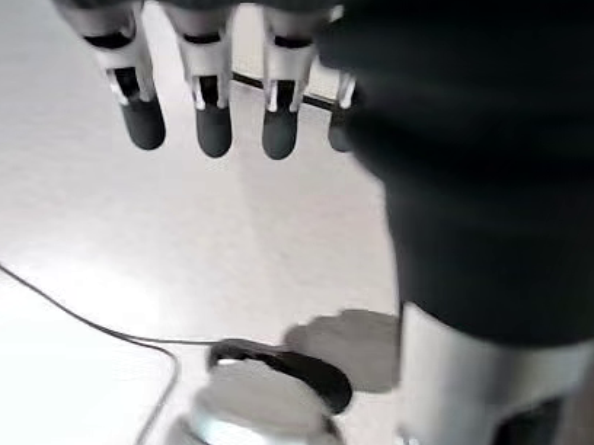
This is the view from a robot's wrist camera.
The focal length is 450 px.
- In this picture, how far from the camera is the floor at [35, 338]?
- I'd estimate 54 cm.
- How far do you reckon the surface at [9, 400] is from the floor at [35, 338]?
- Estimated: 8 cm.
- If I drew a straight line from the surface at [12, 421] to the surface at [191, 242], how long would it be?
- They're about 32 cm apart.
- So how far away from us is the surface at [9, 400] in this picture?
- The depth is 51 cm.
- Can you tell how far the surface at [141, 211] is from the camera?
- The depth is 61 cm.
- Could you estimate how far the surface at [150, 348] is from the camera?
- The camera is 55 cm from the surface at [150, 348].
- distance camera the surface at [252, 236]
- About 62 cm.
